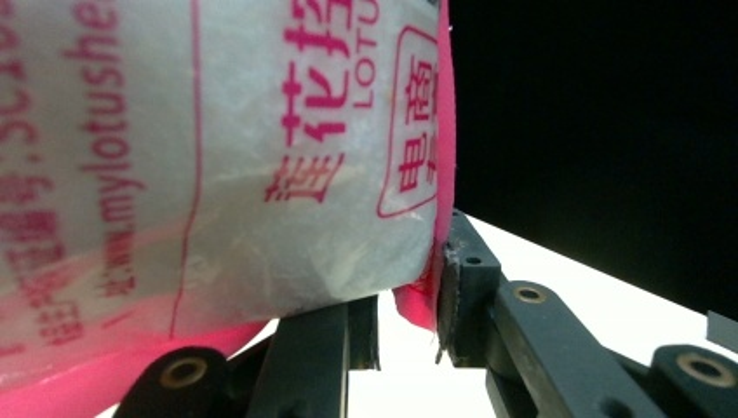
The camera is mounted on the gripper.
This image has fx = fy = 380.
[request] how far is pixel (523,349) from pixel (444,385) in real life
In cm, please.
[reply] about 14.8 centimetres
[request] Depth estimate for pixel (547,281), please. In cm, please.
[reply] about 28.9 centimetres
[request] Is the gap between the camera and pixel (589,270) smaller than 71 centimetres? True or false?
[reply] true
